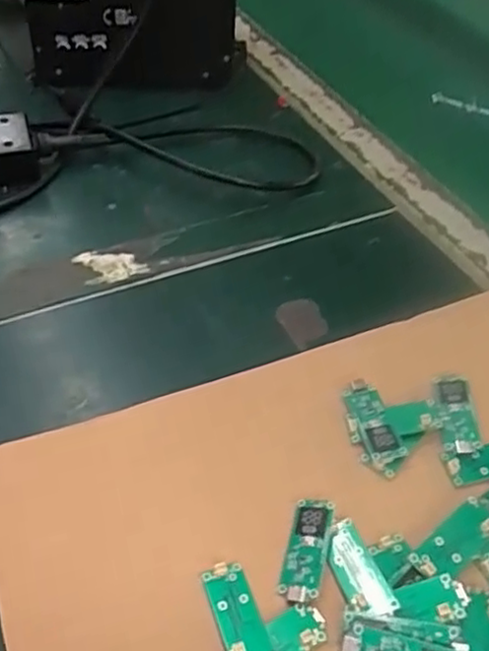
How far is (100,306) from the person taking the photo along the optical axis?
443 mm

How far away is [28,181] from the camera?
0.52 m

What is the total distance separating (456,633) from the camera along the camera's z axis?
0.30m

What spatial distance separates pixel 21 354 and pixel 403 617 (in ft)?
0.86

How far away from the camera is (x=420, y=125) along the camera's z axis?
149.3 centimetres

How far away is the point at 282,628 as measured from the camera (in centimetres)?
30.1

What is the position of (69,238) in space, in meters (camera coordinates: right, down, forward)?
(-0.123, -0.061, 0.476)

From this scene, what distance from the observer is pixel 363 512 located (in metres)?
0.34

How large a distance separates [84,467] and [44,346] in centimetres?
10.0

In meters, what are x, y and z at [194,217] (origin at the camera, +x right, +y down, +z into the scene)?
(-0.037, -0.080, 0.504)

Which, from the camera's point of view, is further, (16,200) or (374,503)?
(16,200)

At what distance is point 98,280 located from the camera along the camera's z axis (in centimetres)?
45.3

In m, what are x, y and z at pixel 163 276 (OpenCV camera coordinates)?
(-0.055, -0.033, 0.462)

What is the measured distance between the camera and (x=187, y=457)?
36.2cm

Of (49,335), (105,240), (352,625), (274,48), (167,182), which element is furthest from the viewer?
(274,48)

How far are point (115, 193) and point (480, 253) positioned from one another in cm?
27.0

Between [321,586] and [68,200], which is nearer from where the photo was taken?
[321,586]

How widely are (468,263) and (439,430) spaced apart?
0.16 m

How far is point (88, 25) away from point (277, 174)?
22.0 cm

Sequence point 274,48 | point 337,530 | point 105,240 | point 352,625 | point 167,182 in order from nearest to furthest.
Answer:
point 352,625, point 337,530, point 105,240, point 167,182, point 274,48

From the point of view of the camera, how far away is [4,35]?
66.7 centimetres

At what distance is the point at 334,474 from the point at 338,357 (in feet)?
0.27

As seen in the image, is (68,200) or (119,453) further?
(68,200)
